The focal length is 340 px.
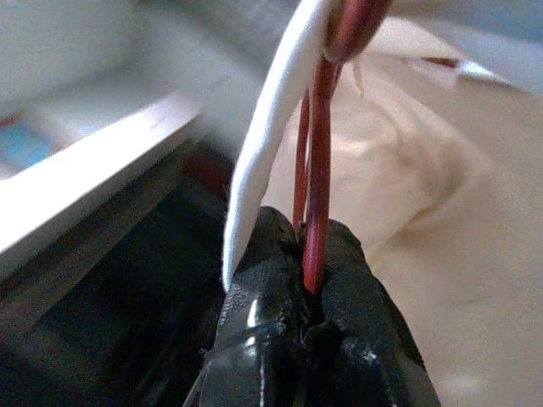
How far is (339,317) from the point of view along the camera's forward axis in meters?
0.06

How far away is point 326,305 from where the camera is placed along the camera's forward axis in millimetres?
60

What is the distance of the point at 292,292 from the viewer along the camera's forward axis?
0.06m

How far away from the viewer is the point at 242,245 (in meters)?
0.07

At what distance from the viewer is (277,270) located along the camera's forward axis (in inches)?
2.49

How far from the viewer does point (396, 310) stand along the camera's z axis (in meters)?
0.06

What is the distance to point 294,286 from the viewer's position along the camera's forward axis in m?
0.06

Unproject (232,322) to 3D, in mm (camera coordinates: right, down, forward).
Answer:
(-7, 21, 58)

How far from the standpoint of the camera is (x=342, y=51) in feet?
0.20

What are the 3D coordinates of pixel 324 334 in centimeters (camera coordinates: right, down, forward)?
(0.9, 2.2, 5.7)

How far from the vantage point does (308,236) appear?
2.51 inches

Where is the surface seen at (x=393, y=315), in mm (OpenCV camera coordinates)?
(21, 20, 60)
